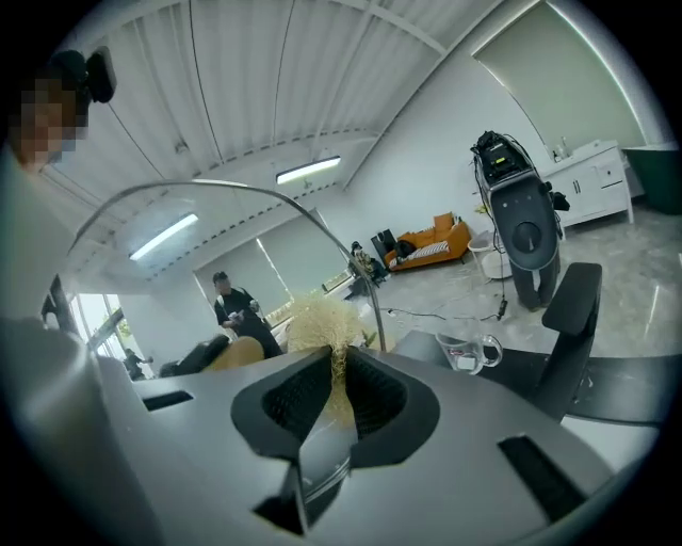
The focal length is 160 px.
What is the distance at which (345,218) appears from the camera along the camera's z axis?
14.067 feet

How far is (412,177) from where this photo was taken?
2.629 meters

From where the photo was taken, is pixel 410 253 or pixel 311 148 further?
pixel 410 253

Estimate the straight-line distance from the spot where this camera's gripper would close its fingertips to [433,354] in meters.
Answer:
0.353

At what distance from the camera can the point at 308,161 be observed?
264.0 centimetres

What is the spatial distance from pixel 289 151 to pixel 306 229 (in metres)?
2.209

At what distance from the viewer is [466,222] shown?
2.255m

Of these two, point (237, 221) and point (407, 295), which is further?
point (237, 221)

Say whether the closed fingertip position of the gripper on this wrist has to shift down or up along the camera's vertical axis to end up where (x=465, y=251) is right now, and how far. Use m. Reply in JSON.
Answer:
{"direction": "up", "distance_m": 0.349}

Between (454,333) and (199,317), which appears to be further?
(199,317)

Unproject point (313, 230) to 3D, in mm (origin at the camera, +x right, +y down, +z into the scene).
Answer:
(-697, -1007, 4096)

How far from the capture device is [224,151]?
4.711 ft

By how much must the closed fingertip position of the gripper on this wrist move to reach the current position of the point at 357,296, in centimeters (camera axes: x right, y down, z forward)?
(40.1, 58.8, 362.1)

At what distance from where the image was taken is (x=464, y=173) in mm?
1782

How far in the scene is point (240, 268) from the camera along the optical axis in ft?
11.142

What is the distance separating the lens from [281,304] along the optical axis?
3710 millimetres

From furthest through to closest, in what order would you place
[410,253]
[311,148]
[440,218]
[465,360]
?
[410,253] → [440,218] → [311,148] → [465,360]

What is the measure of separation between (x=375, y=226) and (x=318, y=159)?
218.3cm

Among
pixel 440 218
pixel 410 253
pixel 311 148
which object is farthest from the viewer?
pixel 410 253

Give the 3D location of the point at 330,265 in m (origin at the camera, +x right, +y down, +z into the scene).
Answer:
(-0.255, -0.120, 4.184)

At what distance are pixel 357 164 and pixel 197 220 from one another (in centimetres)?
348.0

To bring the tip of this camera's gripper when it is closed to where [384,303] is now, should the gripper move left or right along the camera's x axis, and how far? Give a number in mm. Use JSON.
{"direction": "right", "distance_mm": 729}

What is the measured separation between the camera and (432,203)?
2.608m

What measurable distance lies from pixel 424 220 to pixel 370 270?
1520mm

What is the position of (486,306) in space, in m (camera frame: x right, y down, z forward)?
(1.331, 0.338, 1.159)

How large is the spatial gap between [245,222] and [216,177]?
1.956m

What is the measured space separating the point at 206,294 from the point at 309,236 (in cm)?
286.1
